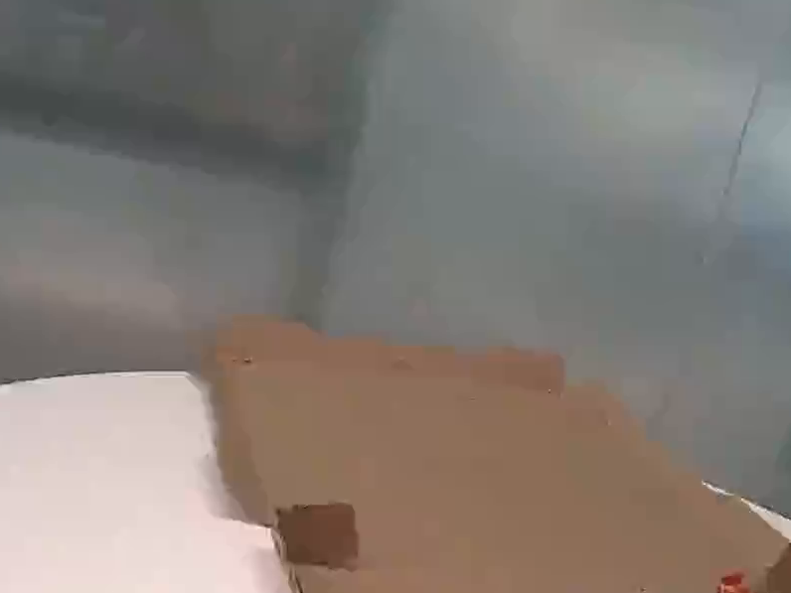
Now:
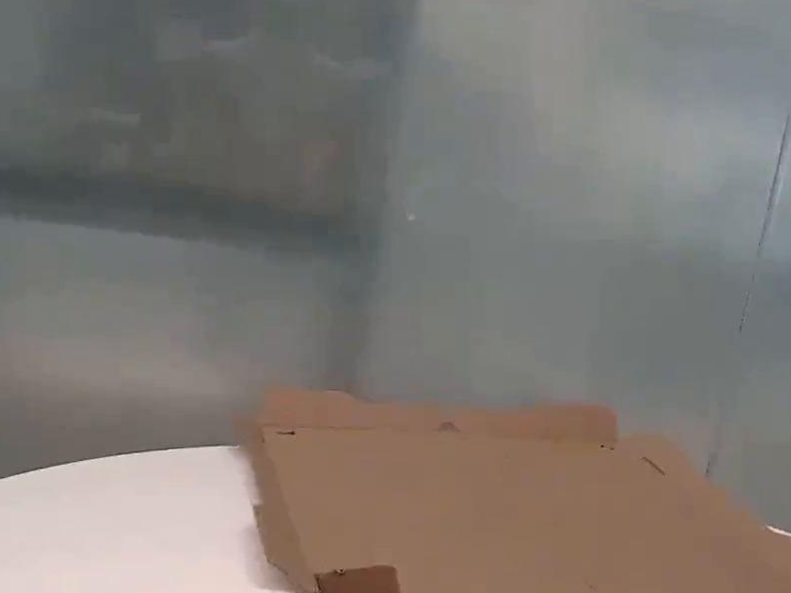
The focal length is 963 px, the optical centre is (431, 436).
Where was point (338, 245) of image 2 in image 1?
[307, 176]
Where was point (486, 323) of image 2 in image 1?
[448, 265]
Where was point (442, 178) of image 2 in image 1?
[415, 117]
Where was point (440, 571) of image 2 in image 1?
[393, 509]
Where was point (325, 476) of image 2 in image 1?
[282, 407]
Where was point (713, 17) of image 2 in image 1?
out of view
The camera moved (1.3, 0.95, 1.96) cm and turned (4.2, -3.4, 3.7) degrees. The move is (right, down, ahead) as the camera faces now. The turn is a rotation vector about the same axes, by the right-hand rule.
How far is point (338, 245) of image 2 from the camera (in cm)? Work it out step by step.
Same point in image 1: (307, 176)
Lens distortion: small
Corrected for the turn = (307, 176) rotated by (-4.2, 3.4, -3.7) degrees = (352, 258)
Shift in x = 352 - 338 = 14 px
Pixels from centre = 352 - 431 = -79 px
Depth = (focal length * move right - pixels from centre * move ahead) / shift = (963 * 1.3 - (-79) * 1.96) / 14 = (1251.9 - (-154.84)) / 14 = 1406.74 / 14 = 100.5 cm
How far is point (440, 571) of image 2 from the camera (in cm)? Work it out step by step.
Same point in image 1: (393, 509)
Lens distortion: small
Corrected for the turn = (393, 509) rotated by (-4.2, 3.4, -3.7) degrees = (457, 581)
Shift in x = 457 - 440 = 17 px
Pixels from centre = 457 - 431 = 26 px
Depth = (focal length * move right - pixels from centre * move ahead) / shift = (963 * 1.3 - 26 * 1.96) / 17 = (1251.9 - 50.96) / 17 = 1200.94 / 17 = 70.6 cm
